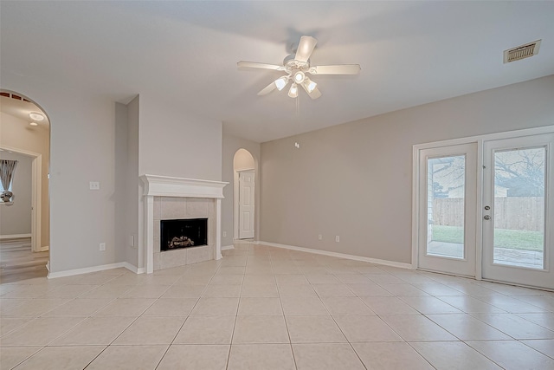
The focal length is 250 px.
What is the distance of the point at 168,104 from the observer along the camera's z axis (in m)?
4.07

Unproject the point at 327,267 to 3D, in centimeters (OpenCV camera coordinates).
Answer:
(84, 136, 418)

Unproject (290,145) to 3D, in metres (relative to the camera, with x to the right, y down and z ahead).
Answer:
(0.32, -0.95, 5.98)

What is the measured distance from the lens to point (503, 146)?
11.3 feet

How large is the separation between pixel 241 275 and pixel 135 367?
2.06 metres

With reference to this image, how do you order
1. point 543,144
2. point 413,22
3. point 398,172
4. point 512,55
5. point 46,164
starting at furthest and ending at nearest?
1. point 46,164
2. point 398,172
3. point 543,144
4. point 512,55
5. point 413,22

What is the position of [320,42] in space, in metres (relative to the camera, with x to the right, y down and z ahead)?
(0.43, -1.41, 2.50)

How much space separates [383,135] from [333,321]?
3.40 m

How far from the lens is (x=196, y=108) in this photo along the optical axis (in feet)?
14.0

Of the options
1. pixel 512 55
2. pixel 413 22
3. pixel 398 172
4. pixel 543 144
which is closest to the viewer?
pixel 413 22

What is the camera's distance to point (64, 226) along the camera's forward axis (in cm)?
354

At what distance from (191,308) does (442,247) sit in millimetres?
3699

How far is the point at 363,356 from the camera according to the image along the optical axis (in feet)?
5.71

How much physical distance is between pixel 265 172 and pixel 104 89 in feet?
12.3

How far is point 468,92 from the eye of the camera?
361 centimetres

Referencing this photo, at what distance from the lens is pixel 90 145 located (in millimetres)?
3814

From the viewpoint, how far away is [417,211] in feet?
13.4

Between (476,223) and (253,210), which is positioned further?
(253,210)

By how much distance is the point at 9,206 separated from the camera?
7.30m

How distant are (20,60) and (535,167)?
6380mm

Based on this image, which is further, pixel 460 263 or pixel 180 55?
pixel 460 263

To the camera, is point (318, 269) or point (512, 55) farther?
point (318, 269)

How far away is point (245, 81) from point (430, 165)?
316 cm
